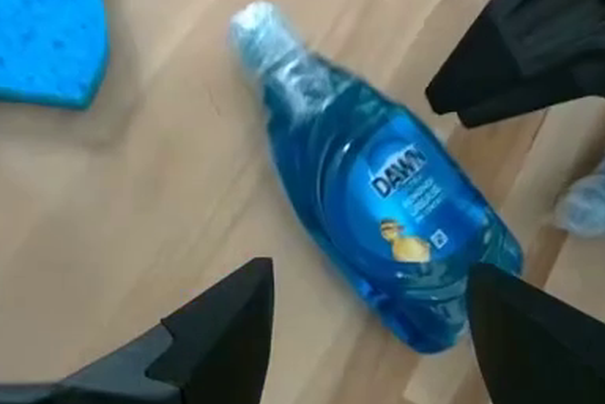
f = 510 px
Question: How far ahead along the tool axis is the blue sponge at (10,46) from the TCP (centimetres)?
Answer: 11.1 cm

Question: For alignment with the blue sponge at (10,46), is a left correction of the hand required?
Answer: yep

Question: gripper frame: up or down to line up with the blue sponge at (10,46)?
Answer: up

